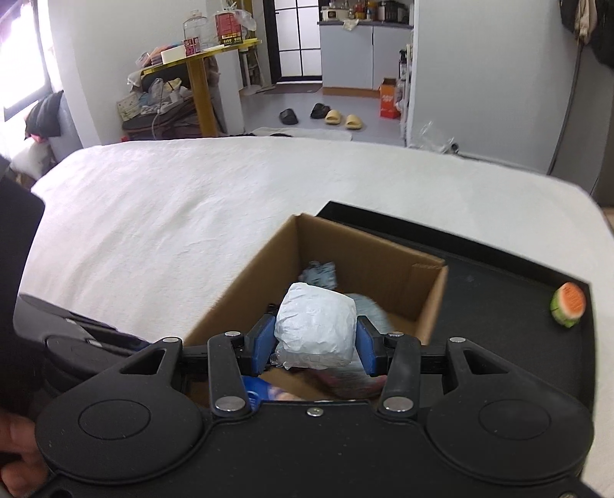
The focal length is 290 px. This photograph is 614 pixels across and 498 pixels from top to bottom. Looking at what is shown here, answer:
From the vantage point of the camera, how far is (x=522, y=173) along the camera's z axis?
1.656 ft

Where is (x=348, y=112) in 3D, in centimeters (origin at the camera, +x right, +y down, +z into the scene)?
(24.2, -104.1, 191.2)

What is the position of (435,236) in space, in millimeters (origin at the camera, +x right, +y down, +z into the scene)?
(153, -23, 344)

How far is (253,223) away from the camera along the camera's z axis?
0.428m

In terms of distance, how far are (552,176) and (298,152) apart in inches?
58.87

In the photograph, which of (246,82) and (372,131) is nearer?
(372,131)

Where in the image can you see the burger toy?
(567, 304)

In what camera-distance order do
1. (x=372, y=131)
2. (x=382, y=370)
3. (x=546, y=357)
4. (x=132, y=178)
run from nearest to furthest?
1. (x=382, y=370)
2. (x=546, y=357)
3. (x=132, y=178)
4. (x=372, y=131)

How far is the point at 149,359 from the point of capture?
0.249 feet

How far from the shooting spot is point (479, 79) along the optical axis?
1.019 meters

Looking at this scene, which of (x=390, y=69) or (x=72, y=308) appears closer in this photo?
(x=72, y=308)

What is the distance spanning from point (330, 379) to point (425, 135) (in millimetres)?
1328

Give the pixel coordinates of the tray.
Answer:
(499, 306)

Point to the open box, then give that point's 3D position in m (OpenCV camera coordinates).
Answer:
(368,252), at (0.047, -0.002, 0.254)

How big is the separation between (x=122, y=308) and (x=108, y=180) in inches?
19.41

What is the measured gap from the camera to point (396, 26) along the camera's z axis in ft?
5.545

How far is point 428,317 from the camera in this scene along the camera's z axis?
0.189 metres

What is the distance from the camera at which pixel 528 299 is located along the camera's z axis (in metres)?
0.285

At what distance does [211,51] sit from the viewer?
0.697 m

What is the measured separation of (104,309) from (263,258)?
0.274 meters
